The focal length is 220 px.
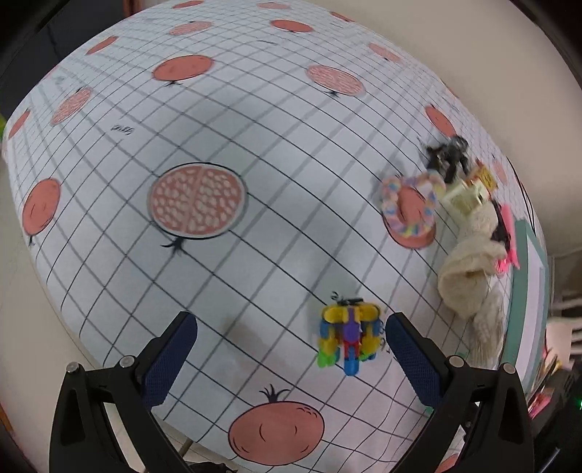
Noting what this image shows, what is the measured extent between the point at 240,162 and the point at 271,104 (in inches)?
3.06

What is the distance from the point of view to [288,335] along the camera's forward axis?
0.147 m

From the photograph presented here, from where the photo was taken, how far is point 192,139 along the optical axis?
0.160 meters

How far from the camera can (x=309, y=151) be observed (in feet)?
0.594

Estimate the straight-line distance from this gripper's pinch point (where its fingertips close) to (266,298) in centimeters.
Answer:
2.4

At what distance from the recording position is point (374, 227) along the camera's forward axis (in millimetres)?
179

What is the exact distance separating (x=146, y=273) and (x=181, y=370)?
72mm

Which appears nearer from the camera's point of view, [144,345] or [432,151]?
[144,345]

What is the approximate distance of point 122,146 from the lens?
14.5 centimetres

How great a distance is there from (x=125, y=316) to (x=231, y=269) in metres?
0.087

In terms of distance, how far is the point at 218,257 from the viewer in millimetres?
147

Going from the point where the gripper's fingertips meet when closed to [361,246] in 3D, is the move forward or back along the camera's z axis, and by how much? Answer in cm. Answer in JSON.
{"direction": "forward", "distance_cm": 4.2}

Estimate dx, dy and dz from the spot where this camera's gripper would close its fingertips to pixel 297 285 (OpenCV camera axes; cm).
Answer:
(0.6, -1.1, 2.5)

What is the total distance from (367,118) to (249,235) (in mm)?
188

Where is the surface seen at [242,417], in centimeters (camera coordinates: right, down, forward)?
(-3.3, 11.9, 12.6)

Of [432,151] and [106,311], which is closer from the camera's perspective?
[106,311]

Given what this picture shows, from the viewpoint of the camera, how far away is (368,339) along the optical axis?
0.420 feet

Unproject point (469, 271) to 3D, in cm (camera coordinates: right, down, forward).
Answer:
(17.1, 2.0, 16.2)

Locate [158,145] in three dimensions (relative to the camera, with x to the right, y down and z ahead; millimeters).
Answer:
(-113, -90, 153)

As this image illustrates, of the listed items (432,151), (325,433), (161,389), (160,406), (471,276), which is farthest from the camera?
(432,151)

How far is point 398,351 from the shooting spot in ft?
0.296

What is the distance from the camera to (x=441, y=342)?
0.173 meters

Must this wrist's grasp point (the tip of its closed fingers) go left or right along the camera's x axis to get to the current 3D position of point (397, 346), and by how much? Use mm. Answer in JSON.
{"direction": "right", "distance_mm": 52}

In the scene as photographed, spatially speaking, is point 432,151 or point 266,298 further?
point 432,151

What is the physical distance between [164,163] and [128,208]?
0.047m

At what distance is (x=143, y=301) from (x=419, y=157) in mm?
306

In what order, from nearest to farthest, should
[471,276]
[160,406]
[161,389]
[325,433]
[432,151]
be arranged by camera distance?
[161,389], [160,406], [325,433], [471,276], [432,151]
